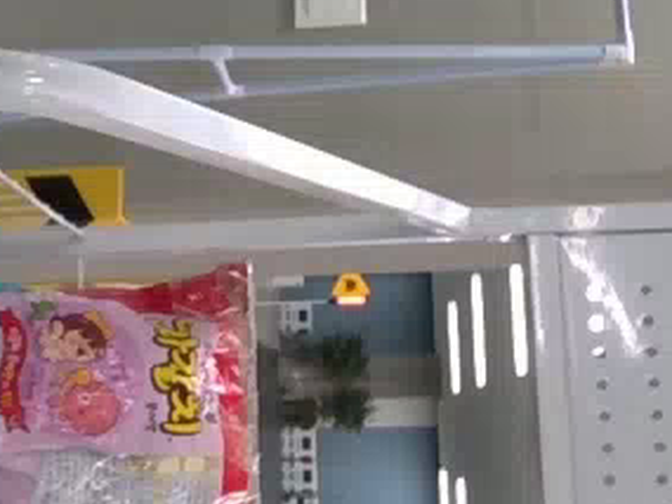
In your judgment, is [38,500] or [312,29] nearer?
[38,500]

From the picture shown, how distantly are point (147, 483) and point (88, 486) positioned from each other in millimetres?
30

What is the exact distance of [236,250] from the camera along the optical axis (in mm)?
511

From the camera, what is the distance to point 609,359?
50.2cm

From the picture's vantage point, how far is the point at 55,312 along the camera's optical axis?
44.0 cm

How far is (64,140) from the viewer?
5.162ft

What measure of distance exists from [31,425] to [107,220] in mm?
1175

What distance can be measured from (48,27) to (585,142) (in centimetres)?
92.5

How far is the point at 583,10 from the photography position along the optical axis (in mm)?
1596

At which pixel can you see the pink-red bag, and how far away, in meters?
(43, 429), 0.411 meters

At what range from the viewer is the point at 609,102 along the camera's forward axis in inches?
61.85

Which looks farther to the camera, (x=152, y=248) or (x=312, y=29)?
(x=312, y=29)

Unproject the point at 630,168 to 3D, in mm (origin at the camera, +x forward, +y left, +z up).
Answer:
(1554, -450, 127)

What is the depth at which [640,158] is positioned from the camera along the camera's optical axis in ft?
5.104

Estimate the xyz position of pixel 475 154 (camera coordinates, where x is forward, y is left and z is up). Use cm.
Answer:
(156.1, -21.5, 15.5)

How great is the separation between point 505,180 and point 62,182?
0.734 metres

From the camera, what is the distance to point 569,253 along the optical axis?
1.682 ft
